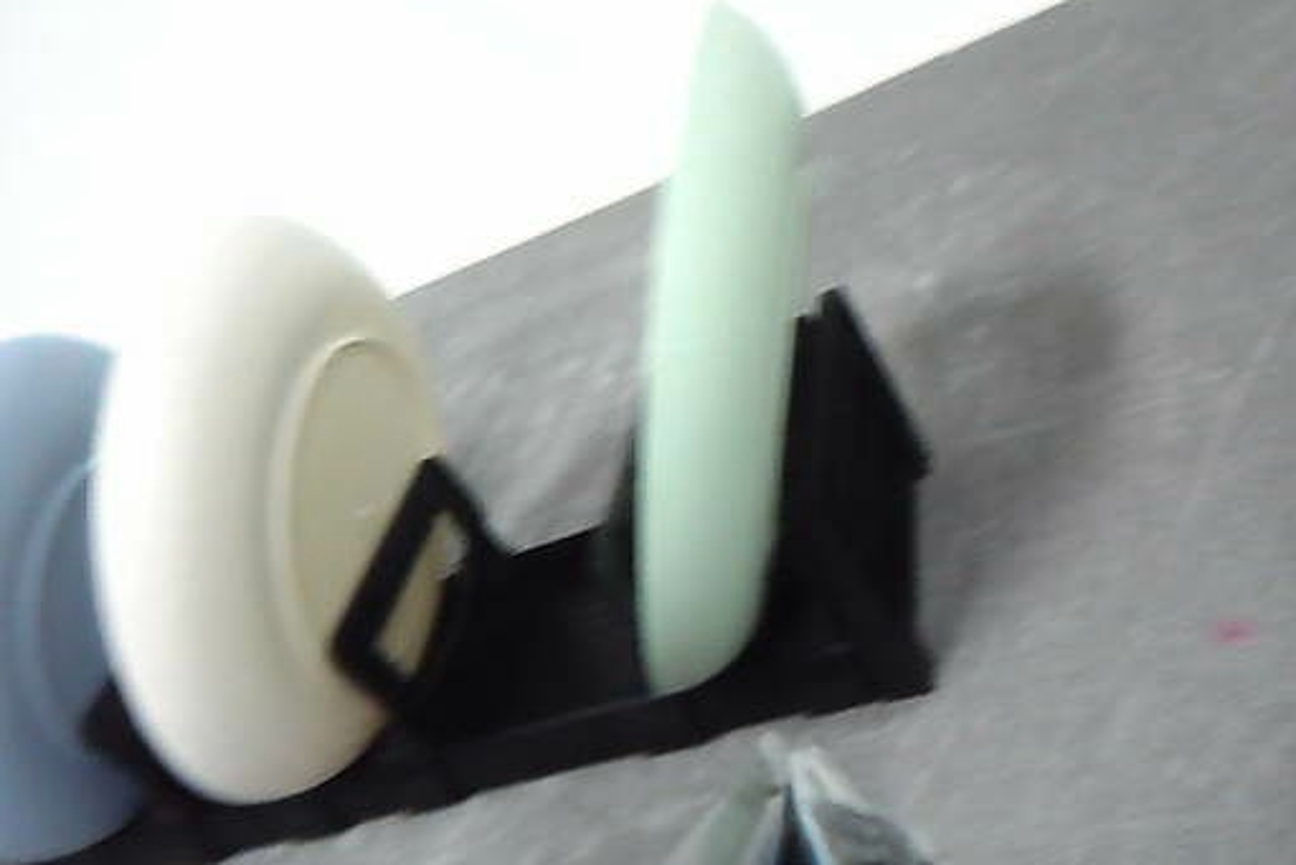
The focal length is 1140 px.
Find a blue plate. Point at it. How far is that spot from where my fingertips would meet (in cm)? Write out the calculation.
Where the fingertips would meet: at (790, 778), depth ~ 13.4 cm
Blue plate: at (41, 795), depth ~ 39.9 cm
Ahead = object depth - fingertip depth = 39.9 - 13.4 = 26.5 cm
Right of the fingertips ~ -26.0 cm
Down from the fingertips ~ 5.7 cm
Total distance = sqrt(ahead**2 + right**2 + down**2) = sqrt(26.5**2 + (-26.0)**2 + 5.7**2) = 37.6 cm
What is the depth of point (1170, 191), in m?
0.480
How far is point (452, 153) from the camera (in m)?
0.799
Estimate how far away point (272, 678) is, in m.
0.337
